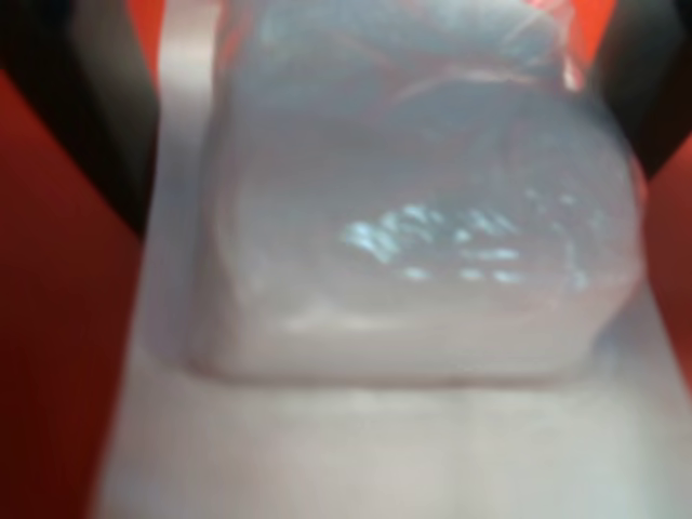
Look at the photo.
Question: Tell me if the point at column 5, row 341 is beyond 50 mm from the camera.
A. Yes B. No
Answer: A. Yes

